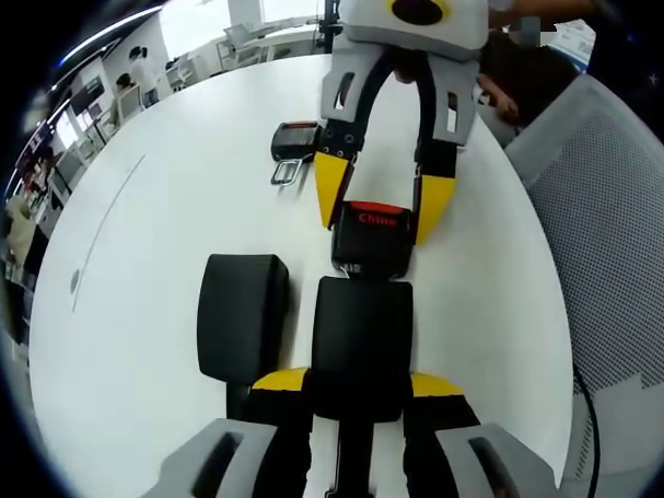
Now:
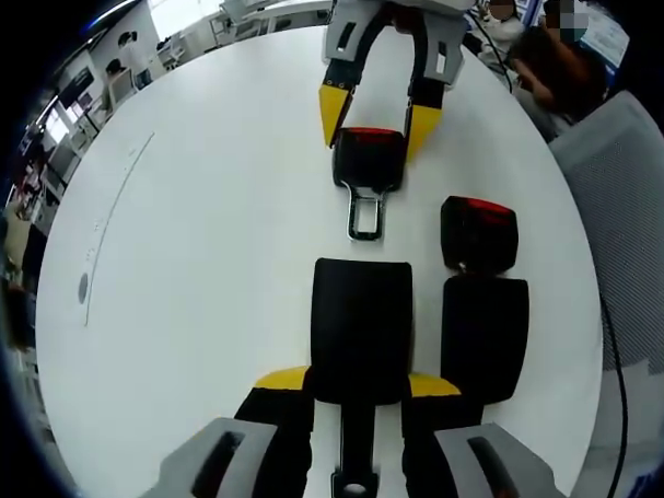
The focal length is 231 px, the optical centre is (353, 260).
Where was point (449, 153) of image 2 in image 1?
[368, 169]
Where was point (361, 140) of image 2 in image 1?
moved
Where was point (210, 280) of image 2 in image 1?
[159, 281]
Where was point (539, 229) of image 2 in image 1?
[469, 235]
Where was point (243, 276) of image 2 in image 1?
[179, 278]
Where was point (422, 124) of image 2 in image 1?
moved
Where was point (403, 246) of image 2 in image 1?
[298, 256]
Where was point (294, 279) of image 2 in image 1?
hidden
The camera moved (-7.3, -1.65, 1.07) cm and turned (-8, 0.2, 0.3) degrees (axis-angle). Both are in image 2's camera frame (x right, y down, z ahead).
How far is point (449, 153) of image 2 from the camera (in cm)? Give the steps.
In image 1: (368, 169)
Lens distortion: too large to triangulate
Estimated depth: about 17.8 cm
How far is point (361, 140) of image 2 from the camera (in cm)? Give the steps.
In image 1: it moved, so can't triangulate
Estimated depth: about 14.7 cm
